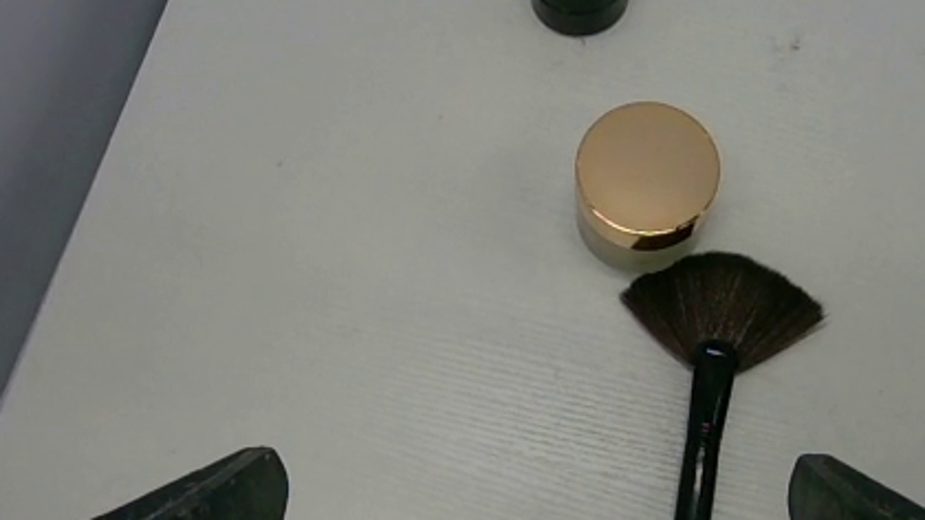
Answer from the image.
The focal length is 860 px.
Query: Turning the photo upside down by flipping it top to bottom, on which side would the black fan brush at (721, 311) appear, left or right?
Result: Right.
Query: In a 1x2 grid whose cells are indexed by increasing x, which cell contains the tan round compact at (648, 159), column 1 or column 0?
Result: Column 1.
